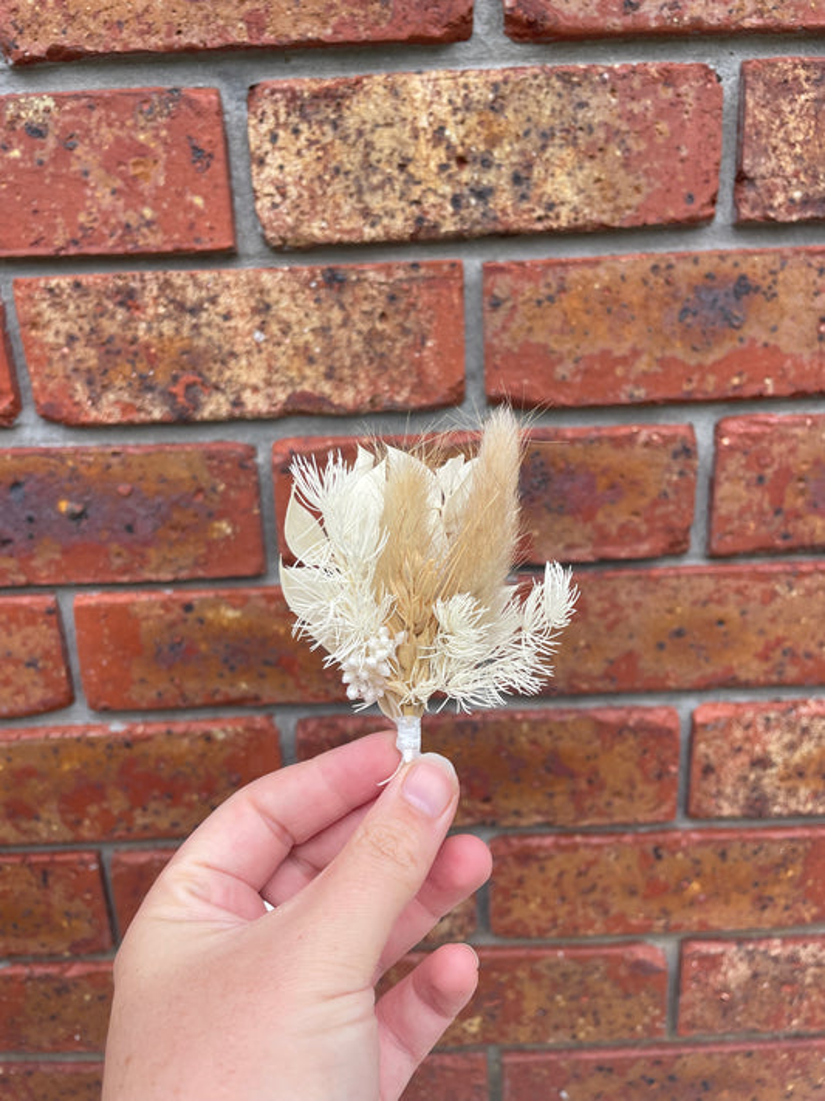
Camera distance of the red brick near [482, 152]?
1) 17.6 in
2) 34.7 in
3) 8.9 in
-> 1) 17.6 in
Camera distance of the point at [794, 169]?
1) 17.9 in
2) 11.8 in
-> 1) 17.9 in
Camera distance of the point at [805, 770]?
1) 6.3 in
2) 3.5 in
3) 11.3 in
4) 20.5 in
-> 4) 20.5 in
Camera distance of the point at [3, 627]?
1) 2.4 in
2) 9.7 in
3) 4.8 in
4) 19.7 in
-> 4) 19.7 in
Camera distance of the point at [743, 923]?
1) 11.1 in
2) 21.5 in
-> 2) 21.5 in
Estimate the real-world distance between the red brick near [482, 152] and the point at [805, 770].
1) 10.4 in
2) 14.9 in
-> 2) 14.9 in
